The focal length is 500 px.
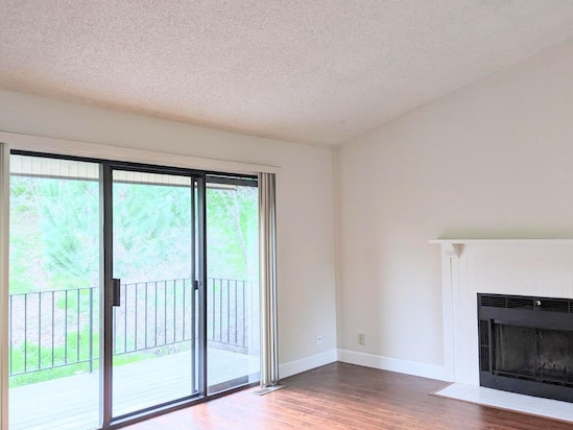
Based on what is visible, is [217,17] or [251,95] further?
[251,95]

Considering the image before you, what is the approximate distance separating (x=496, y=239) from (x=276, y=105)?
2.35m

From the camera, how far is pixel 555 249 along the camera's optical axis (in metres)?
4.32

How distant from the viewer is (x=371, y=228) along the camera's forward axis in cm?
561

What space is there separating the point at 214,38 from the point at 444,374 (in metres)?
3.78

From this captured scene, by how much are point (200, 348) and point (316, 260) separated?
1749mm

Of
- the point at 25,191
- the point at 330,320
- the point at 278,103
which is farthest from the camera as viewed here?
the point at 330,320

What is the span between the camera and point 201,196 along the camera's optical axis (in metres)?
4.51

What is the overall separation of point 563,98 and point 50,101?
4.13 m

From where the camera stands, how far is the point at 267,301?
4913mm

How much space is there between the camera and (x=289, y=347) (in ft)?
17.3

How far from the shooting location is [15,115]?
11.0 feet

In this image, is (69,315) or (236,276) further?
(236,276)

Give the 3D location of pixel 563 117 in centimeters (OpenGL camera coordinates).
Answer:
(239, 84, -438)

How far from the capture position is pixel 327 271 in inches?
228

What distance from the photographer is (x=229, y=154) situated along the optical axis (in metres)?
4.79

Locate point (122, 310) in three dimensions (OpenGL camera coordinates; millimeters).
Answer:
(-1310, -764, -4018)

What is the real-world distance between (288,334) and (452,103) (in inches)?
113

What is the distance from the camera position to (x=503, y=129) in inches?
185

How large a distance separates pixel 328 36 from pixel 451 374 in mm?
3368

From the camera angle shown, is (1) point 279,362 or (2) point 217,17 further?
(1) point 279,362

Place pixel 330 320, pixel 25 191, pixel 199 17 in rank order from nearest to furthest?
pixel 199 17 → pixel 25 191 → pixel 330 320

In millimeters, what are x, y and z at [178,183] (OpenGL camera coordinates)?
(-943, 279, -4425)
